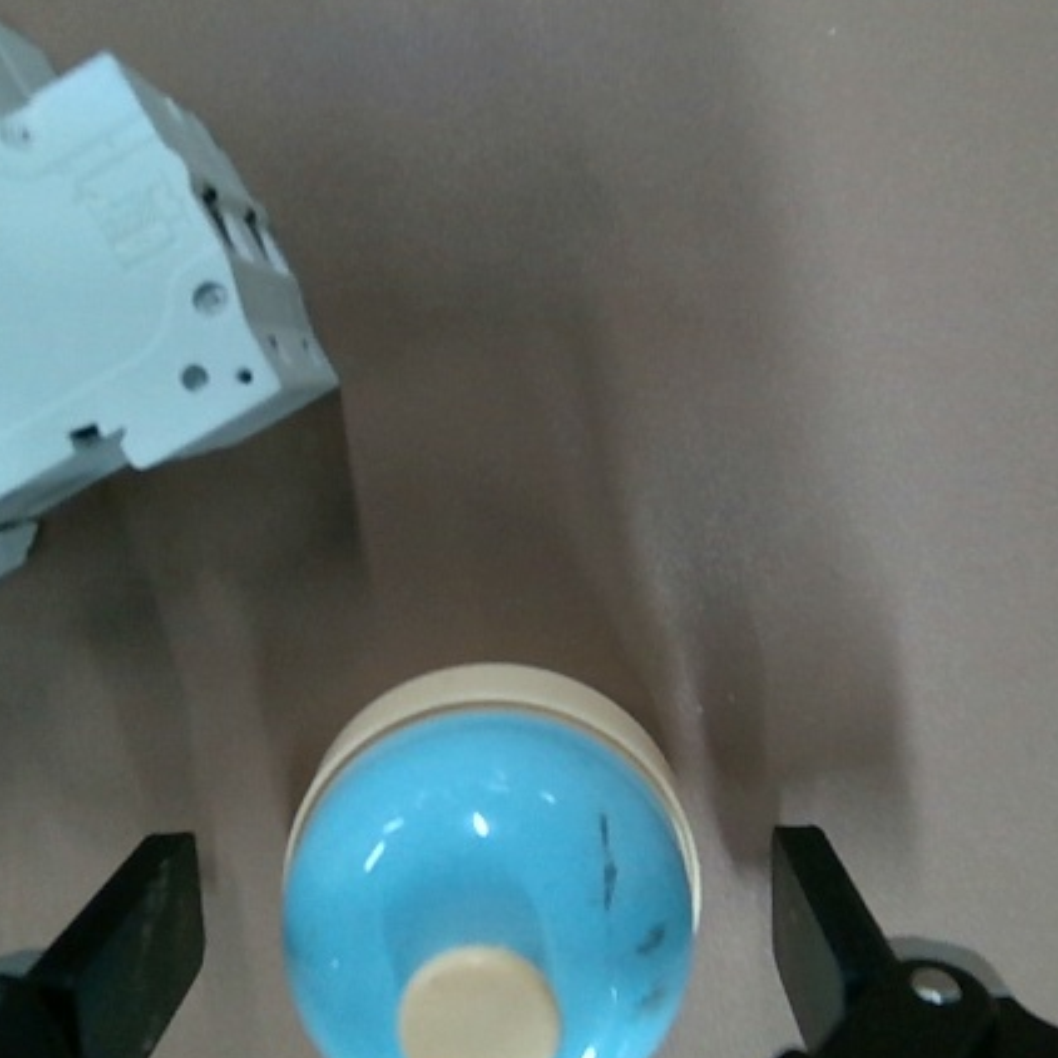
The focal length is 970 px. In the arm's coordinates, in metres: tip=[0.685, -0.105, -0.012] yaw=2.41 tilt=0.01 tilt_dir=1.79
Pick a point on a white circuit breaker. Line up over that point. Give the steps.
White circuit breaker: at (18, 287)
Going straight down, the gripper lands at: (485, 846)
Error right in the image ≈ -0.050 m
Error up in the image ≈ 0.091 m
Image right, in the arm's axes = (cos(yaw), sin(yaw)) = (cos(2.41), sin(2.41)) = (-0.744, 0.668)
Image up, in the arm's axes = (-sin(yaw), cos(yaw)) = (-0.668, -0.744)
Move = error right * image right + error up * image up = -0.050 * (-0.744, 0.668) + 0.091 * (-0.668, -0.744) = (-0.024, -0.101) m
New position = tip + move = (0.685, -0.105) + (-0.024, -0.101) = (0.661, -0.206) m
Length of the move = sqrt((-0.024)^2 + (-0.101)^2) = 0.104 m
Lined up before the move (within 0.02 m)? 0.104 >= 0.02, so no
